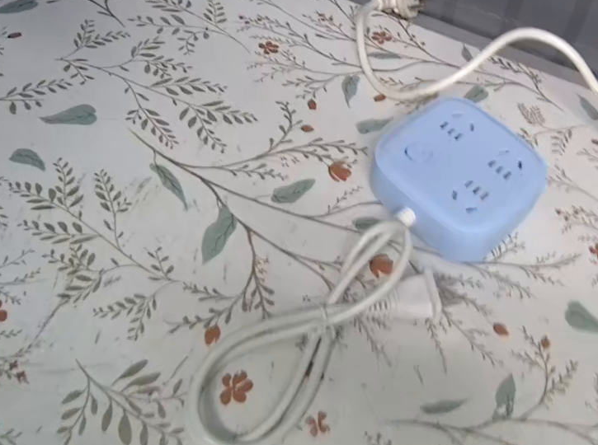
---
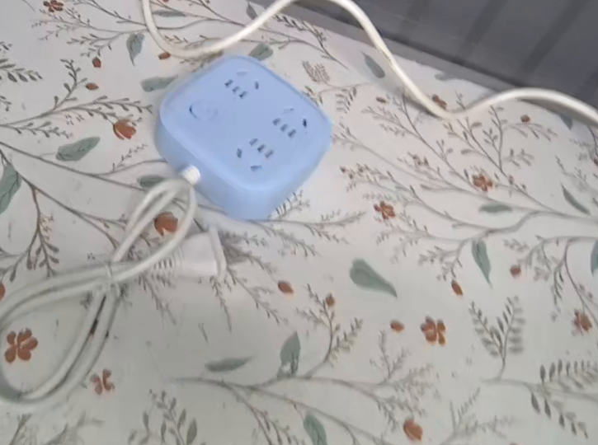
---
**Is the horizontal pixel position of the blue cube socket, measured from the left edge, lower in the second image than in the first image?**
yes

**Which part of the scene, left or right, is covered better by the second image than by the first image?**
right

